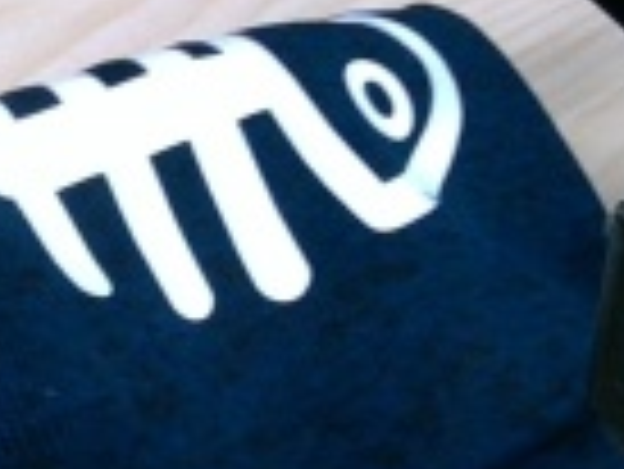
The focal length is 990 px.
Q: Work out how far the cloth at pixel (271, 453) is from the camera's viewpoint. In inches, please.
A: 6.6 inches
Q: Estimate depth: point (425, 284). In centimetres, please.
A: 18.9 centimetres
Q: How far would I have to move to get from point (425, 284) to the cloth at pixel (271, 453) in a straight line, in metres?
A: 0.044 metres
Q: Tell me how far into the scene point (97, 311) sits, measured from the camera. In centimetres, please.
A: 15.7 centimetres
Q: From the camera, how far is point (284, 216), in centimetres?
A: 18.9 centimetres
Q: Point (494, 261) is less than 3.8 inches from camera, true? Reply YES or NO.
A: NO
